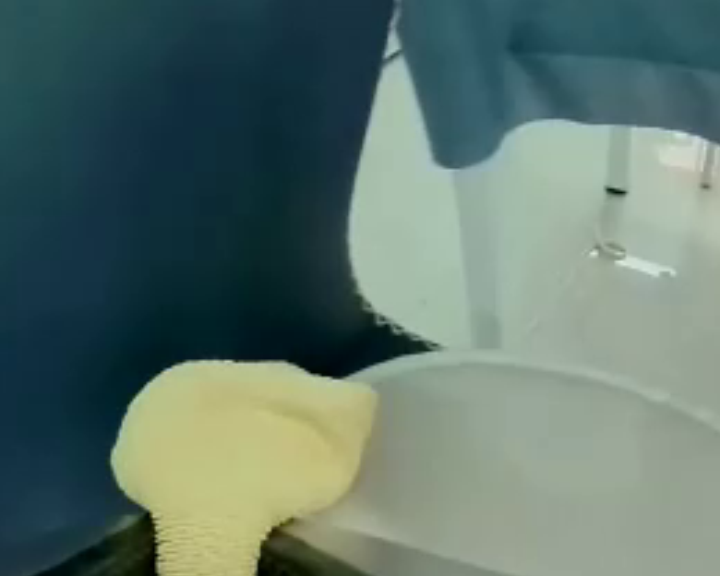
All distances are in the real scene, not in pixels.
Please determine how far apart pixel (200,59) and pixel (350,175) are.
The distance is about 8.9 cm.
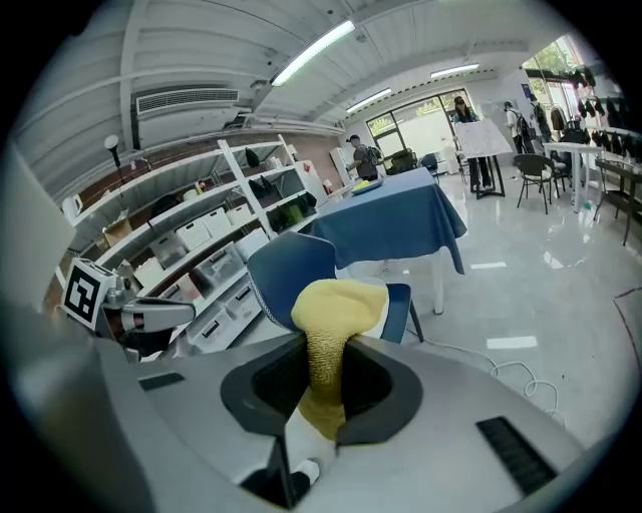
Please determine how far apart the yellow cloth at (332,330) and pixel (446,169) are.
The distance is about 539.2 cm.
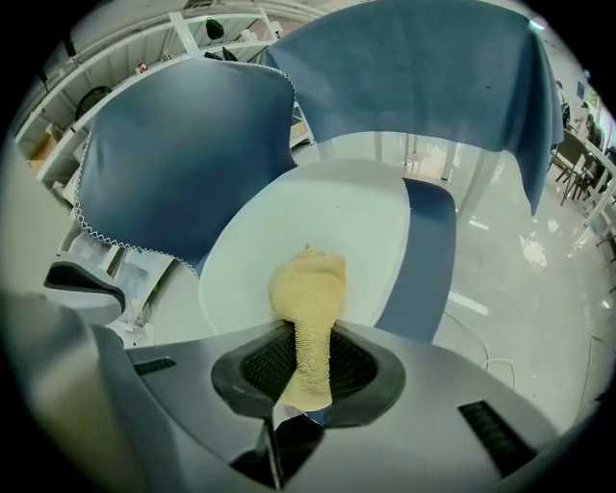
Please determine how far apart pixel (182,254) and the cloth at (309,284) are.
The distance is about 28.3 cm.
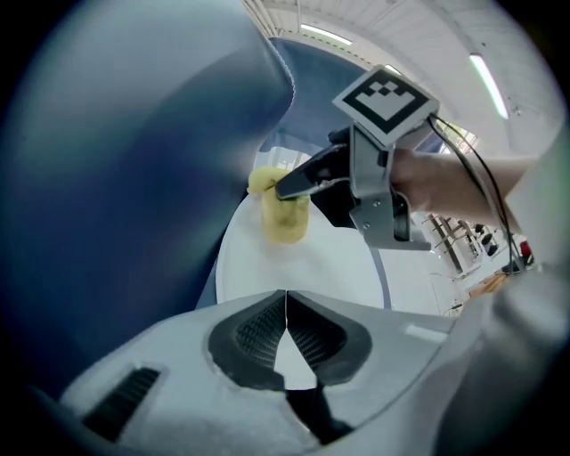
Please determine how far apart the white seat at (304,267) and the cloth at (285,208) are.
The distance is about 10.2 cm.
